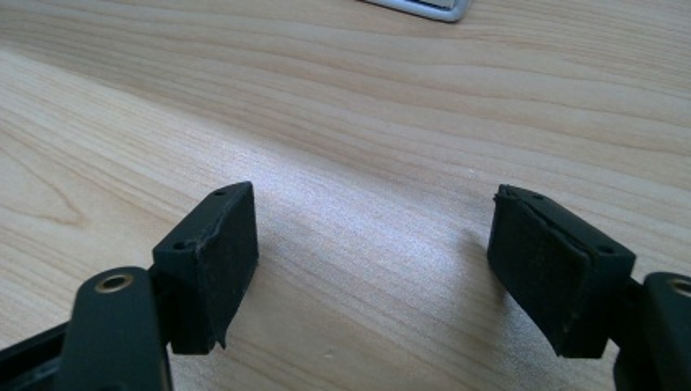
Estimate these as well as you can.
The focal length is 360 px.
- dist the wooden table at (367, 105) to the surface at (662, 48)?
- 13.1 centimeters
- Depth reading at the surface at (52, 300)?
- 10.0 centimeters
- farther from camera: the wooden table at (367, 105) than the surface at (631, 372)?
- Yes
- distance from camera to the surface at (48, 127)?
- 12.8 centimeters
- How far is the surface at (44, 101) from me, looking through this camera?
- 13.4 centimeters
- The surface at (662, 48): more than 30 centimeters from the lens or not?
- No
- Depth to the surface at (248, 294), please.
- 10.1 centimeters
